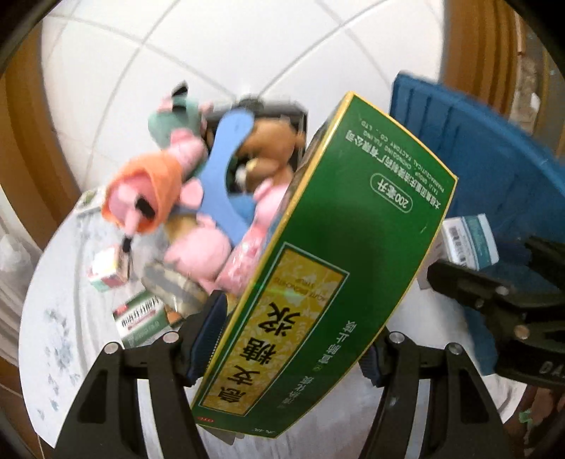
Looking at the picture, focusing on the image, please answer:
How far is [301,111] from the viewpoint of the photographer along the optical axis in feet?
1.367

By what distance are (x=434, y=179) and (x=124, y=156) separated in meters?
0.851

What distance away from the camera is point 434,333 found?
0.852ft

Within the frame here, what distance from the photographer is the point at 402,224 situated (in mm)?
64

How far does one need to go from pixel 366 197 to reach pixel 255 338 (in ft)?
0.200

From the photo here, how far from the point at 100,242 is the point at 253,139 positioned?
44.9 cm

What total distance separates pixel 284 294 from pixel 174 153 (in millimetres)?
299

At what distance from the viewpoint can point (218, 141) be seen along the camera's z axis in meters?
0.292

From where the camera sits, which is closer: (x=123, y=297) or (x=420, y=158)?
(x=420, y=158)

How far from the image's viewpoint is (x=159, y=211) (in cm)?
22.1

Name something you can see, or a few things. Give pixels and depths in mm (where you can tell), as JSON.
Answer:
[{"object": "white table", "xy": [53, 335]}, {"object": "brown bear", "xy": [272, 148], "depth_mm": 318}, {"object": "pink pig", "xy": [197, 254], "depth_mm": 274}]

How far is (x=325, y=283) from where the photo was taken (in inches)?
2.65

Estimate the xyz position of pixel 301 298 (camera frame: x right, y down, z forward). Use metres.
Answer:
(0.006, 0.019, 0.068)

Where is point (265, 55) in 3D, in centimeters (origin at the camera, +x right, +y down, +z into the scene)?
(-4.6, -52.1, 45.3)

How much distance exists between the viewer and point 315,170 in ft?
0.194

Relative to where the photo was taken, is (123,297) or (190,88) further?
(190,88)

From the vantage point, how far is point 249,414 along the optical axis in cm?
8.9

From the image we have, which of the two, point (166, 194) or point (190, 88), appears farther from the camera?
point (190, 88)
